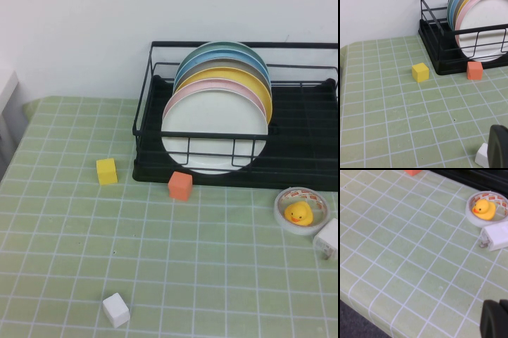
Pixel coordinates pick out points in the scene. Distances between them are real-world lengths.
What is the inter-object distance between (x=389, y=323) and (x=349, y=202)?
28.8cm

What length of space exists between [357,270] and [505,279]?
0.885ft

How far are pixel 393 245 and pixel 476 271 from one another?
0.546 ft

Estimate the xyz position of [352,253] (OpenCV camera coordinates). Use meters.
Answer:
(-0.140, -0.002, 0.410)

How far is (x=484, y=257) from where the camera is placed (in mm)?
412

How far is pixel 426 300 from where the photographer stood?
1.201 feet

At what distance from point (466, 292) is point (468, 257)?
0.236ft

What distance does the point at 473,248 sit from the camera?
422mm

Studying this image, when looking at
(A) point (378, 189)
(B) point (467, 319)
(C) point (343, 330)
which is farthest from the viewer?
(C) point (343, 330)

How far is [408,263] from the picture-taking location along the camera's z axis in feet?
1.318

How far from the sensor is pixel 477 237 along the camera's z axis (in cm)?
43.6

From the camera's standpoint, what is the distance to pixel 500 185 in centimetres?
48.2

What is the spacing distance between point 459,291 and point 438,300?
41mm

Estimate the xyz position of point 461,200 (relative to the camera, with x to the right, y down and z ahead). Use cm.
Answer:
(8.4, -12.0, 48.9)

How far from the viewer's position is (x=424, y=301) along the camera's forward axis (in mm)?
365

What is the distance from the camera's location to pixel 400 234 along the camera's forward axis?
43.6cm

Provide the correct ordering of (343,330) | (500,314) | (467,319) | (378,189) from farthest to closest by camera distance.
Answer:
(343,330) > (378,189) > (467,319) > (500,314)

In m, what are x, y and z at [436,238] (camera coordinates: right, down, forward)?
(0.025, -0.032, 0.433)

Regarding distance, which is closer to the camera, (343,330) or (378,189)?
(378,189)

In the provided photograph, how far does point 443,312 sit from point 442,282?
0.054m

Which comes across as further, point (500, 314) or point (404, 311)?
point (404, 311)

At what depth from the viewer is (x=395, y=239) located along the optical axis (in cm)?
43.0
